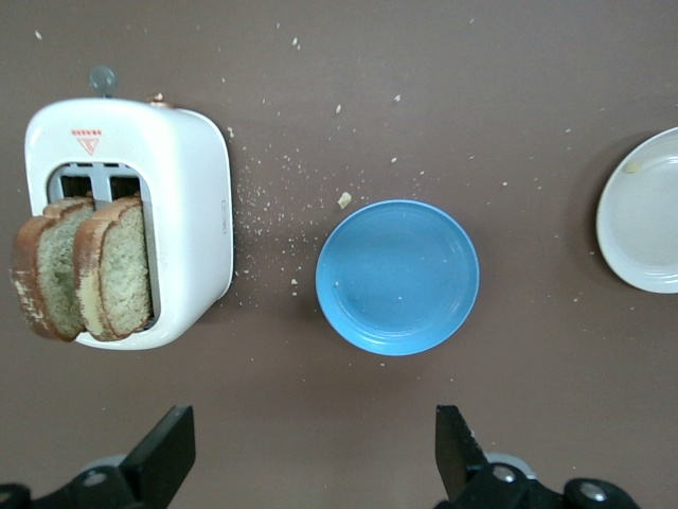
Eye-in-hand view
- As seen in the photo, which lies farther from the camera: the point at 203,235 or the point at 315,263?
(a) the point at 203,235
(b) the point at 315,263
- b
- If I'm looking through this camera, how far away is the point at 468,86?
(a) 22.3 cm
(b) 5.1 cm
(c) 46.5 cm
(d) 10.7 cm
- c
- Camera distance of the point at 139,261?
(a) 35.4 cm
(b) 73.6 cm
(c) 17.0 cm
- a
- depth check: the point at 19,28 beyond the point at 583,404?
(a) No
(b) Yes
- a
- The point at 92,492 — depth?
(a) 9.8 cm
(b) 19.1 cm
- a
